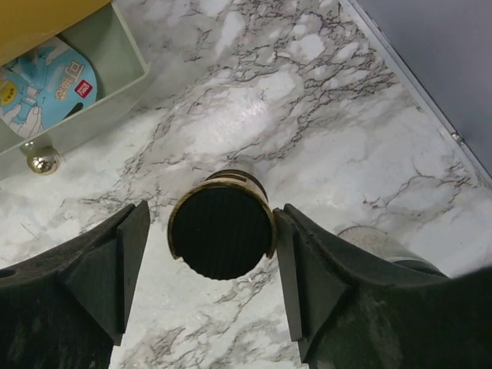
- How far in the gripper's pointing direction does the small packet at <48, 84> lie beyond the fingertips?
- 5.6 in
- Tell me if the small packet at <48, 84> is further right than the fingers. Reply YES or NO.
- NO
